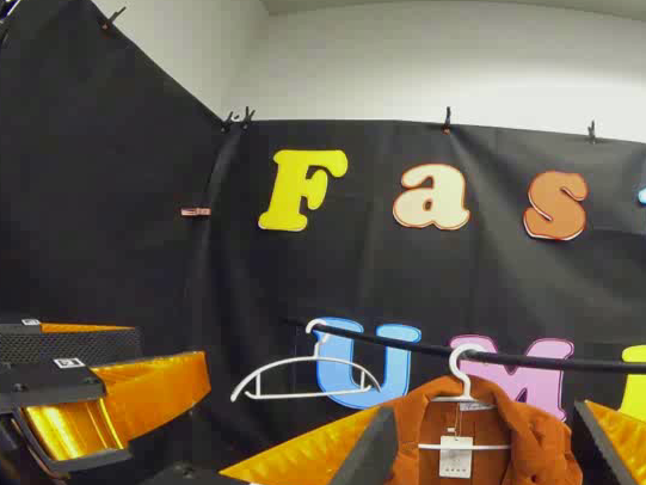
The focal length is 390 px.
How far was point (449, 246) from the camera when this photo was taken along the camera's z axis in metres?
1.028

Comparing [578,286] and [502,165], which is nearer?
[578,286]

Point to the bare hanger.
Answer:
[300, 379]

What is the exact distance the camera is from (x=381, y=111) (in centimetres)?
166.2

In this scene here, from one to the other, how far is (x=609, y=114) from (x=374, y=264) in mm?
1329

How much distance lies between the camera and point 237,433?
113.8 centimetres

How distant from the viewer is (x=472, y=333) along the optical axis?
94.2 centimetres

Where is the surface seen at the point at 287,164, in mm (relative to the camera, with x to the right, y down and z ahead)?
(-134, -291, 1281)

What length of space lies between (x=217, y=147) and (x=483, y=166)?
98.0 cm

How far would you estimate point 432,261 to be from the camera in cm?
103.5

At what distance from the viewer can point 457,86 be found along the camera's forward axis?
1.569 metres

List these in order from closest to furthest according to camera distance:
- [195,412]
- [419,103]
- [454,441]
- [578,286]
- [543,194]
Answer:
1. [454,441]
2. [578,286]
3. [543,194]
4. [195,412]
5. [419,103]

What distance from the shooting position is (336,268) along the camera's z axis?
113.2cm

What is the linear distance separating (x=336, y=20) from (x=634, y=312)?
2291 mm

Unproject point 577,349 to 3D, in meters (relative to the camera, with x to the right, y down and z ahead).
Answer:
(0.650, 0.344, 0.816)

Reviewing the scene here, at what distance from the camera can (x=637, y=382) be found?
71.9 cm

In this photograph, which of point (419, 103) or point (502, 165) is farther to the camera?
point (419, 103)

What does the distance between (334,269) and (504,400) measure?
734mm
